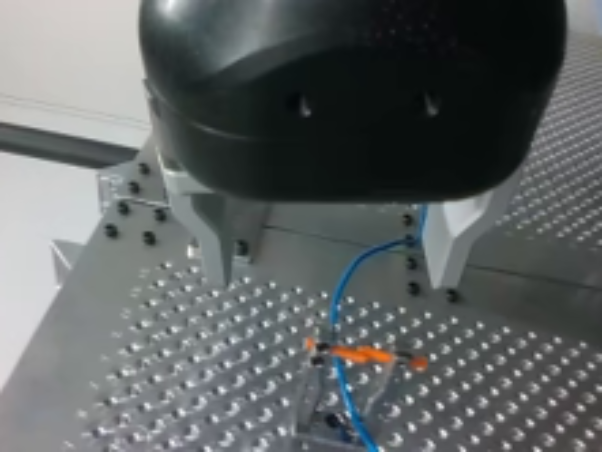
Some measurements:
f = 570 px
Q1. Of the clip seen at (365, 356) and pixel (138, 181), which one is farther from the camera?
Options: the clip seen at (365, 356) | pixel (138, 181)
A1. pixel (138, 181)

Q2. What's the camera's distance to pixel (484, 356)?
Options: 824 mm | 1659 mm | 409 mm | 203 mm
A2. 409 mm

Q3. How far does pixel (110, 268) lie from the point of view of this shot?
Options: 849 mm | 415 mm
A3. 415 mm

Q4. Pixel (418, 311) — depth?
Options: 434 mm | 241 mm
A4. 434 mm

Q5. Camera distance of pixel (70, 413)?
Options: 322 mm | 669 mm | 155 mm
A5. 322 mm

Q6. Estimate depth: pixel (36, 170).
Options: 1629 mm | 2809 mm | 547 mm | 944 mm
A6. 1629 mm

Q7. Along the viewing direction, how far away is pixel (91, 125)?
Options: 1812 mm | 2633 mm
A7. 1812 mm

